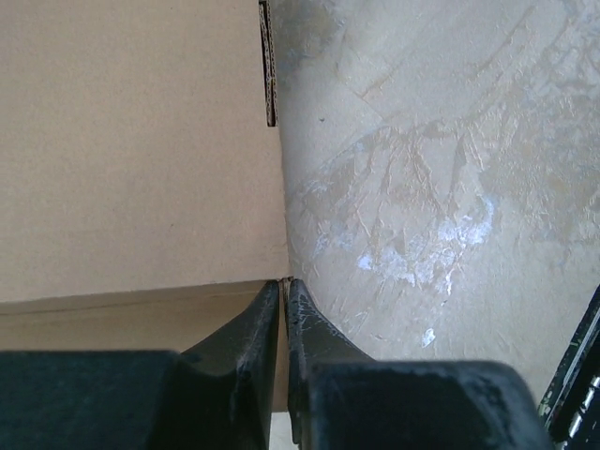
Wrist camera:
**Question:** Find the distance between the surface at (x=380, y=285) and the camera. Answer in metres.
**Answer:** 0.204 metres

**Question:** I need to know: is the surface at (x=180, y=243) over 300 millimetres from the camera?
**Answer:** No

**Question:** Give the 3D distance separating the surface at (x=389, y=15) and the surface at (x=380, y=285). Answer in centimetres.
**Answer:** 17.1 centimetres

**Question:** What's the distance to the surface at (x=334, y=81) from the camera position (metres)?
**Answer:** 0.222 metres

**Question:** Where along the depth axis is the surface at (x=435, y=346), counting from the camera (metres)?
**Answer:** 0.200 metres

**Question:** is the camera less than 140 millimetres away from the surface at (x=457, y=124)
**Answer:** No

